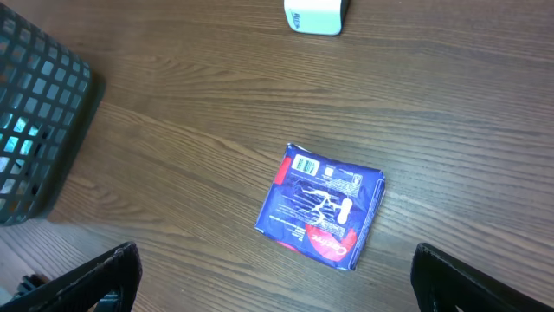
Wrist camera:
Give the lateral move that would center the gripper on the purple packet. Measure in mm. Right by 55 mm.
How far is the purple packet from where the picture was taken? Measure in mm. 330 mm.
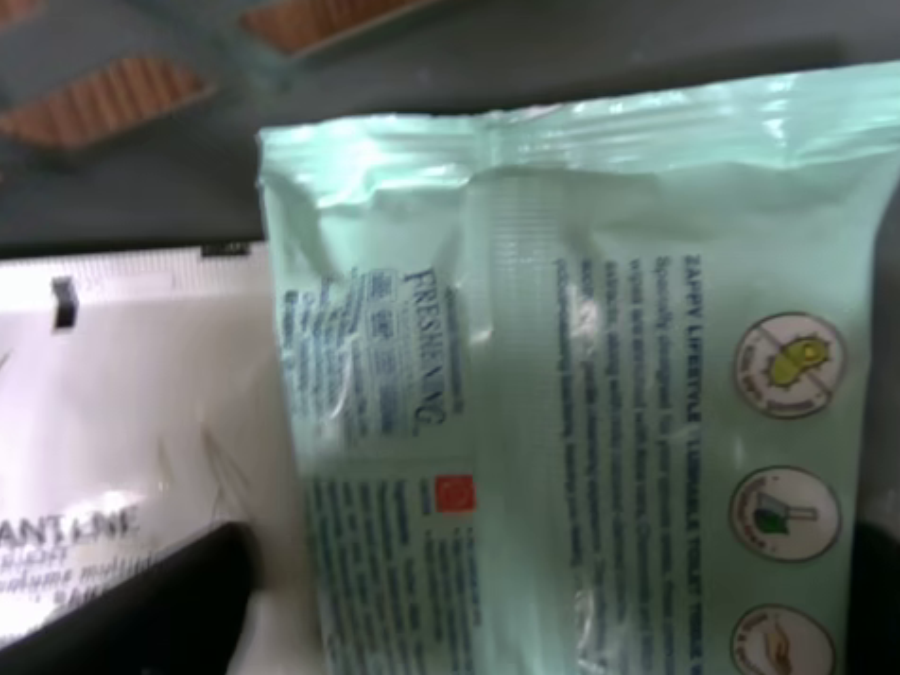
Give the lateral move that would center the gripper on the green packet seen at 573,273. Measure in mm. Right by 6 mm.
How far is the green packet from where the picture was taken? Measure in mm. 76 mm.
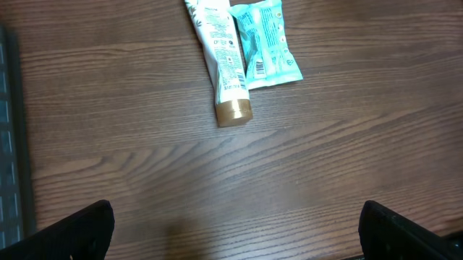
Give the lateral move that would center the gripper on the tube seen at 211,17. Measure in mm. Left by 29 mm.
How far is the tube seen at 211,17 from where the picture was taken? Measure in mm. 329 mm.
